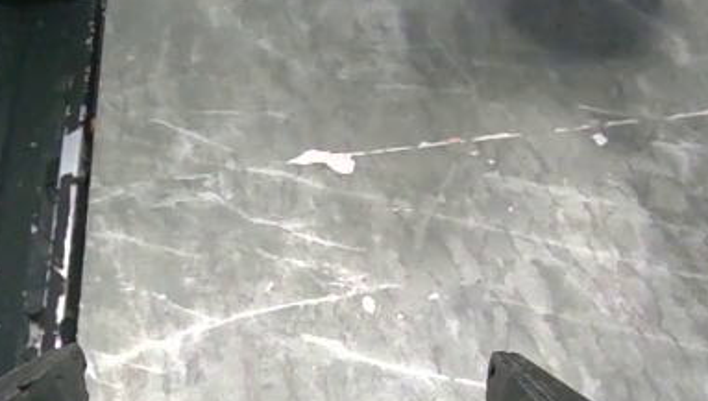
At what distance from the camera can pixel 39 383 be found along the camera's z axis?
12.1 cm

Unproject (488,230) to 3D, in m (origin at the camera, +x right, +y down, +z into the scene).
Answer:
(0.062, 0.014, 0.376)

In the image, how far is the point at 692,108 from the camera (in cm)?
40.9

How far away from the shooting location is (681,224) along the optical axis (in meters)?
0.371

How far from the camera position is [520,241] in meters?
0.371

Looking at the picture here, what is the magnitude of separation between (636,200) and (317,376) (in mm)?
170

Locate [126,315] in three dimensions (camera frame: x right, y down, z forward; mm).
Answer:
(-105, 53, 361)

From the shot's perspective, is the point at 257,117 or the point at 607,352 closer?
the point at 607,352

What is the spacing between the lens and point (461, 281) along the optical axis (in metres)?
0.361

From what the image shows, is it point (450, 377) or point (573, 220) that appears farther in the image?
point (573, 220)

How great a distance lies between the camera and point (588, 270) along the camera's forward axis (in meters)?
0.361

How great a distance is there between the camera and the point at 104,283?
0.372 meters

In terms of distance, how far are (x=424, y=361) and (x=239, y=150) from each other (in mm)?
148

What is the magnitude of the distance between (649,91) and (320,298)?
0.199m

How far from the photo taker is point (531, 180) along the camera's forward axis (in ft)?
1.279

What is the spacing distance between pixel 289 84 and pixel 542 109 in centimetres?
13.2

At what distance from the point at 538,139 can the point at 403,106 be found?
2.76 inches

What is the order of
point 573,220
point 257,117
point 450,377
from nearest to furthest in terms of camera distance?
1. point 450,377
2. point 573,220
3. point 257,117

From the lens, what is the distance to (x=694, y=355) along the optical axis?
335 millimetres

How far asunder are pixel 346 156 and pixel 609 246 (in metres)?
0.132

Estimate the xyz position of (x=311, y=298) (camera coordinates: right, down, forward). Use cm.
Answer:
(-2.0, 4.5, 36.1)

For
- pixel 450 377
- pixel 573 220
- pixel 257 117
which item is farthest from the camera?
pixel 257 117

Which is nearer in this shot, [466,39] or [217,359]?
[217,359]
